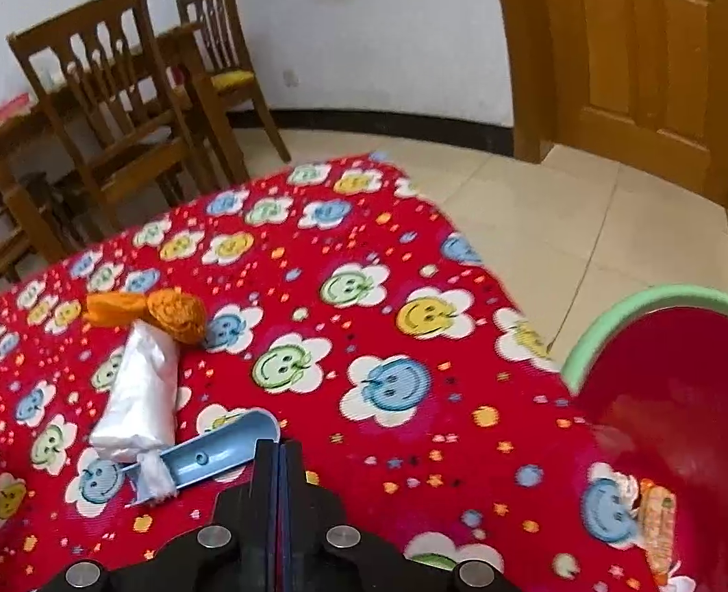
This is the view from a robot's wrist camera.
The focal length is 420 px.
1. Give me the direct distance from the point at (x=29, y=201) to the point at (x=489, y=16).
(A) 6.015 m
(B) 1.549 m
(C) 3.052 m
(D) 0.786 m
B
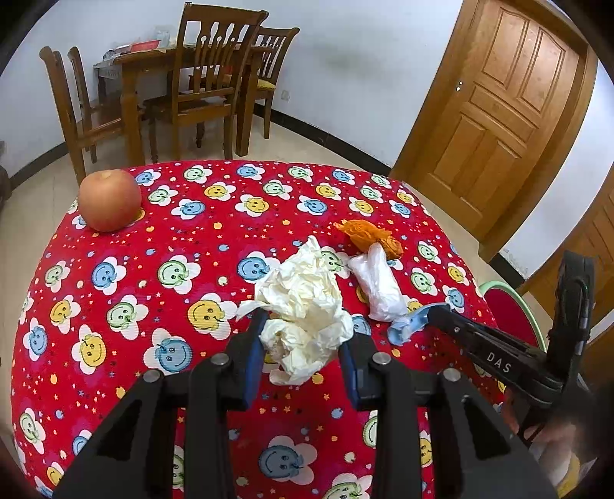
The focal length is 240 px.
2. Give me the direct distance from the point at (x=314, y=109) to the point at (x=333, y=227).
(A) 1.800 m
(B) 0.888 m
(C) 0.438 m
A
